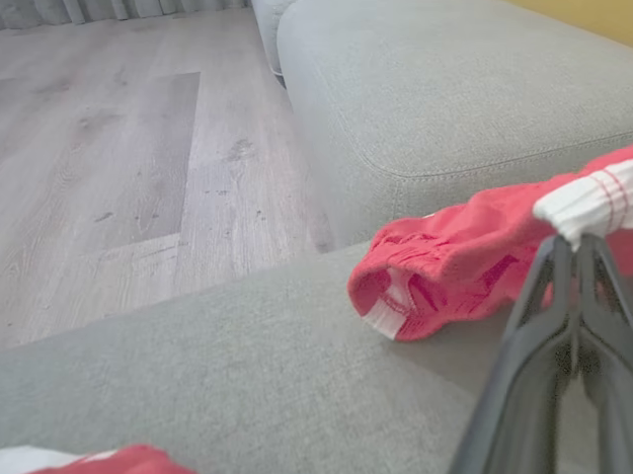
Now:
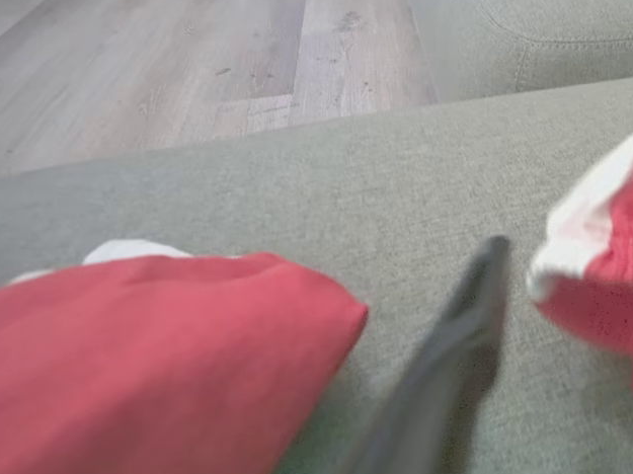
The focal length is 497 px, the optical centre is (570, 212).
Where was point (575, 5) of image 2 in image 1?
[441, 140]
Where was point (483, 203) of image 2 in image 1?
[334, 362]
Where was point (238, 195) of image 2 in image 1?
[113, 387]
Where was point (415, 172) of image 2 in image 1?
[276, 340]
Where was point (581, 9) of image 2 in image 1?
[446, 144]
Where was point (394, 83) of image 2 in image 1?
[289, 208]
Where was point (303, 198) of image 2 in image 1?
[173, 381]
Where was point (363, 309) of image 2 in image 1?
out of view
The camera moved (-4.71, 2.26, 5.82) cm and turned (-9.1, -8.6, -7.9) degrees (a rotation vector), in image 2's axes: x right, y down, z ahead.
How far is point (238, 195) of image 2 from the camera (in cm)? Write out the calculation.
Match in image 1: (113, 387)
Lens distortion: too large to triangulate
Depth by eye ≈ 19.9 cm
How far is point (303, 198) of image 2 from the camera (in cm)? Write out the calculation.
Match in image 1: (173, 381)
Lens distortion: too large to triangulate
Depth by eye ≈ 19.8 cm
